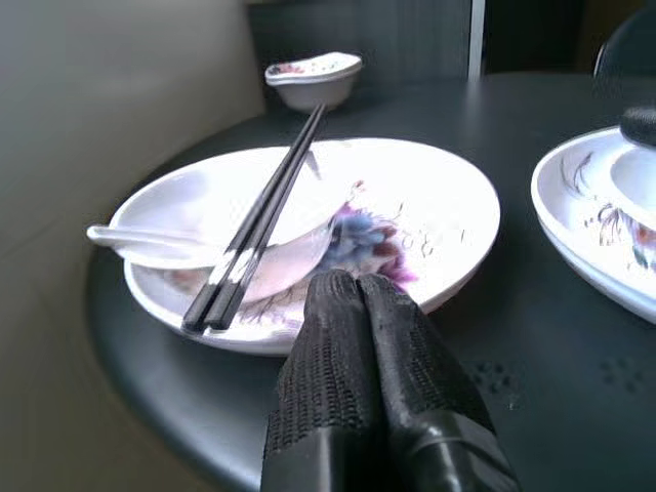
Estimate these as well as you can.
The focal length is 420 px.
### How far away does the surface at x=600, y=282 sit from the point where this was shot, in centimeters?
Close to 18.7 centimeters.

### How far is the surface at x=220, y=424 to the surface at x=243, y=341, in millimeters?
~40 millimeters

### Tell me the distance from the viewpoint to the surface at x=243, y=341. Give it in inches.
I'd estimate 6.7 inches.

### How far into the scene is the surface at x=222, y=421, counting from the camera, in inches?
7.0 inches.

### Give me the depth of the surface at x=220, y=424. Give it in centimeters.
Roughly 17.8 centimeters.

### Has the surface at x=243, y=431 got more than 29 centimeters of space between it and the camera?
No.

